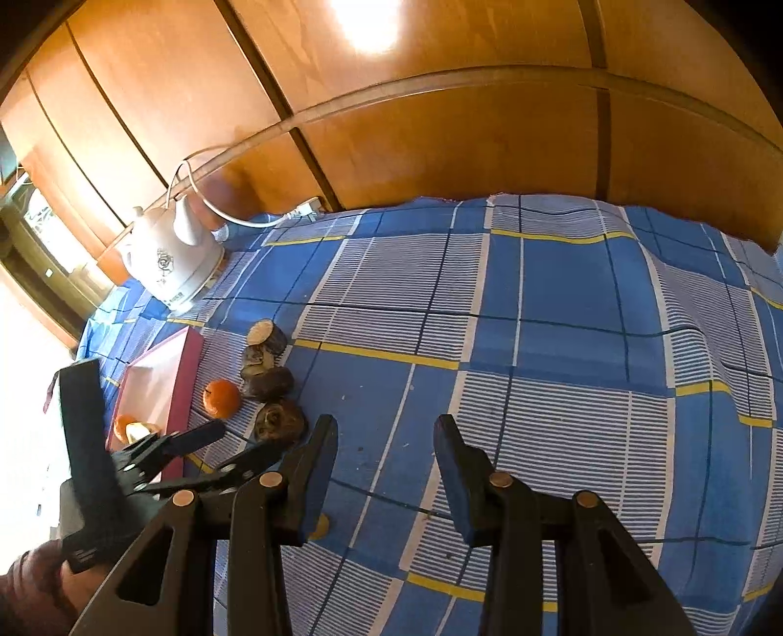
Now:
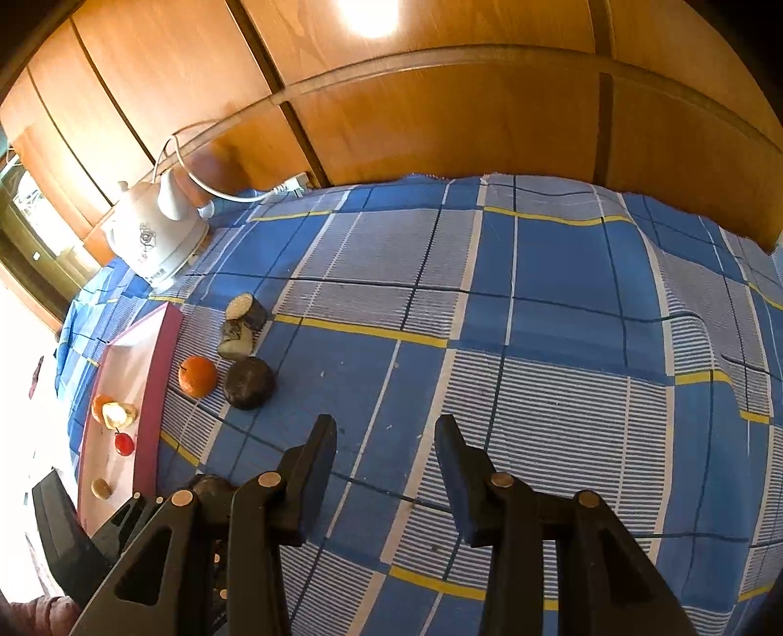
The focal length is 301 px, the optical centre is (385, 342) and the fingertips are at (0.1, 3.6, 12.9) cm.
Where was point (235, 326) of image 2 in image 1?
[257, 351]
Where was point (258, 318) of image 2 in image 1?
[279, 343]
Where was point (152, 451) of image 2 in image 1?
[178, 470]
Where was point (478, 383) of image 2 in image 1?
[488, 402]
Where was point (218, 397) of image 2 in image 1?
[242, 418]
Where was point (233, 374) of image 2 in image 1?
[256, 397]
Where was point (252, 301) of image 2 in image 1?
[272, 326]
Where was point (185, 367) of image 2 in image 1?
[210, 390]
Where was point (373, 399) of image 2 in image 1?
[390, 420]
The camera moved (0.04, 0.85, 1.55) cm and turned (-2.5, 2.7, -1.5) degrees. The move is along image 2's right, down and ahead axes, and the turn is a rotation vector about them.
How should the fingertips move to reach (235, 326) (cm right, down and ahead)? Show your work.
In image 1: (257, 351)
Lens distortion: small
Without the rotation = (257, 351) rotated by (2.5, -2.7, 1.5) degrees = (240, 334)
Disparity in y = 334 − 326 = 8 px, too small to triangulate
Estimated depth ≈ 24.6 cm
Right of the camera ≈ -13.5 cm
Down from the camera ≈ -1.4 cm
From the fingertips = (right, down, depth) − fingertips = (-13.5, -1.4, 24.6) − (0.1, 3.6, 12.9) = (-13.6, -5.0, 11.7) cm
Between the fingers? no
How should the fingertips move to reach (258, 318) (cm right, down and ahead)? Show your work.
In image 1: (279, 343)
Lens distortion: small
Without the rotation = (279, 343) rotated by (2.5, -2.7, 1.5) degrees = (263, 327)
Disparity in y = 327 − 318 = 9 px, too small to triangulate
Estimated depth ≈ 26.8 cm
Right of the camera ≈ -12.1 cm
Down from the camera ≈ -2.3 cm
From the fingertips = (right, down, depth) − fingertips = (-12.1, -2.3, 26.8) − (0.1, 3.6, 12.9) = (-12.2, -5.9, 13.9) cm
Between the fingers? no
